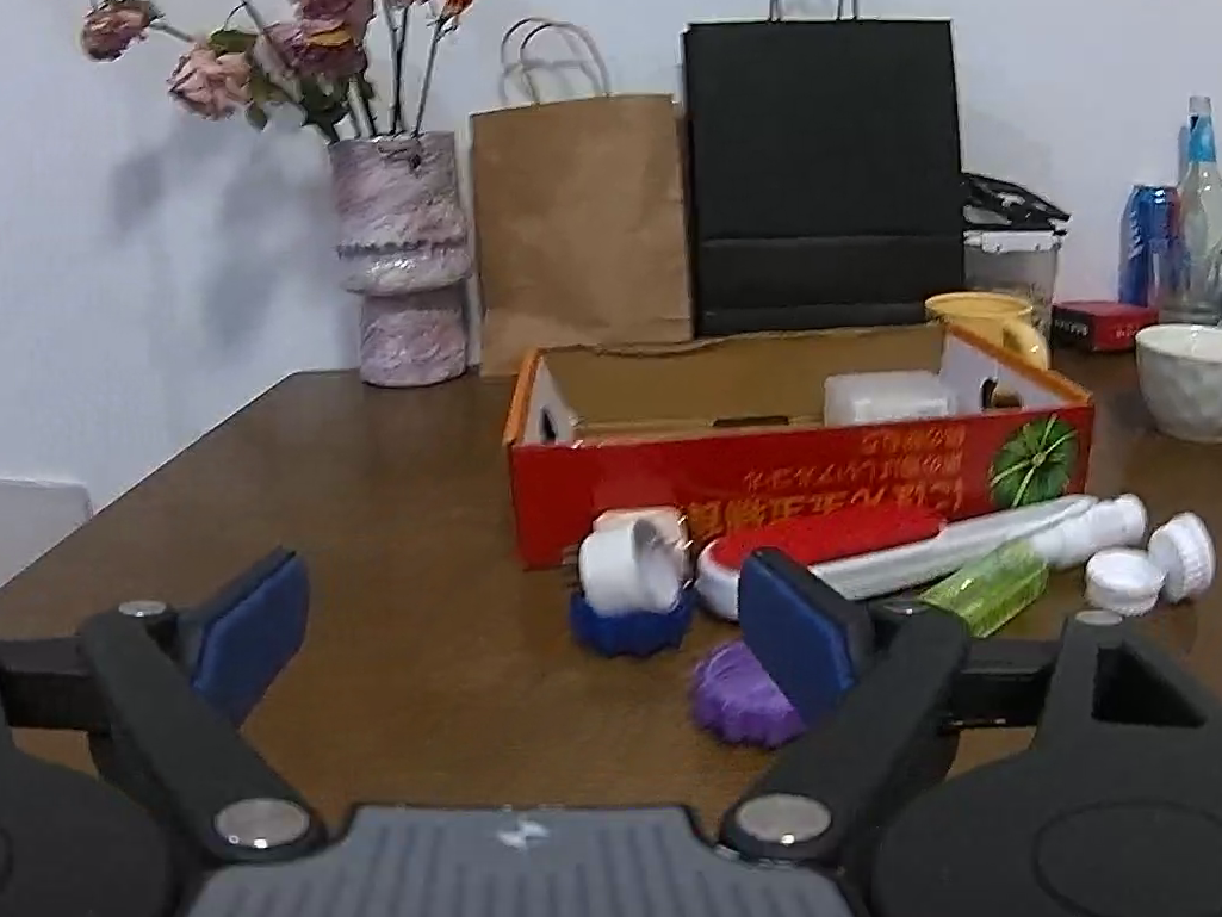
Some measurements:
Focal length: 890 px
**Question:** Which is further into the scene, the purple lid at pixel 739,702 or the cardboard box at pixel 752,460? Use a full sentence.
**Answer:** Of the purple lid at pixel 739,702 and the cardboard box at pixel 752,460, the more distant from the viewpoint is the cardboard box.

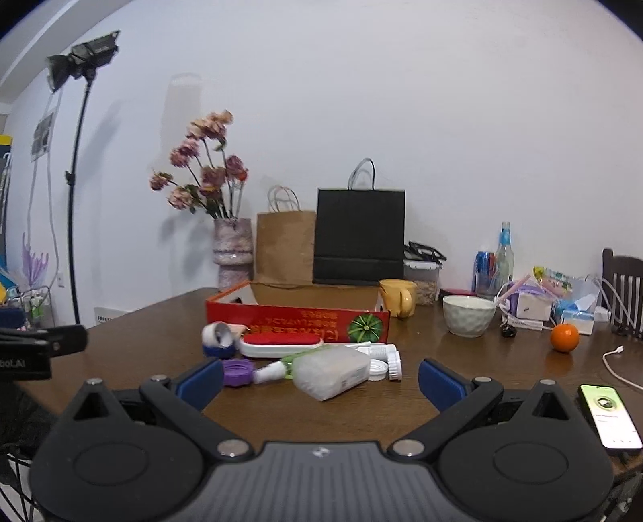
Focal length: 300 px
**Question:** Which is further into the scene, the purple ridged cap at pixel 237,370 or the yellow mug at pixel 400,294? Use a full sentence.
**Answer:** Of the purple ridged cap at pixel 237,370 and the yellow mug at pixel 400,294, the more distant from the viewpoint is the yellow mug.

